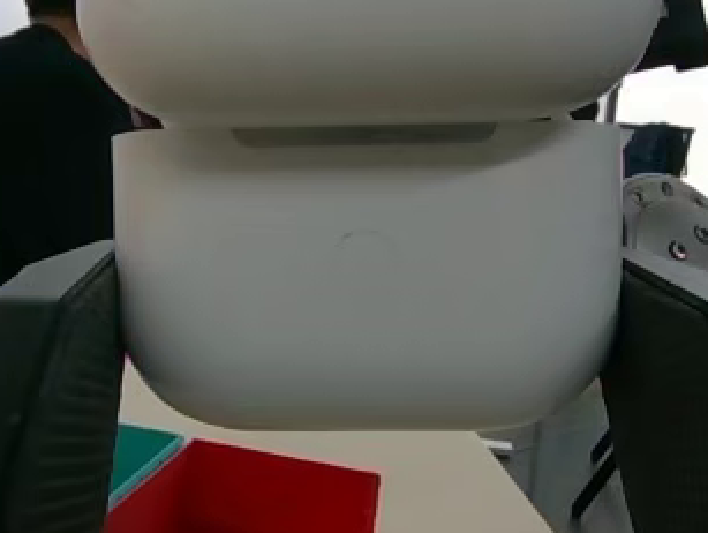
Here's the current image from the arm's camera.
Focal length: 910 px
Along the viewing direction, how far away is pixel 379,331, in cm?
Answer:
8.7 centimetres.
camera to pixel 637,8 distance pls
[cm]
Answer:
7.6 centimetres.
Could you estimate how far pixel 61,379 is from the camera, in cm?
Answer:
7.3 centimetres.
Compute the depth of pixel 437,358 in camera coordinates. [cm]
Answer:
8.7 centimetres.
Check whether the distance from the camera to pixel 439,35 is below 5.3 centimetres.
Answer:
No.
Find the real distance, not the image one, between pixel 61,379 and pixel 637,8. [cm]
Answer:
5.7 centimetres.
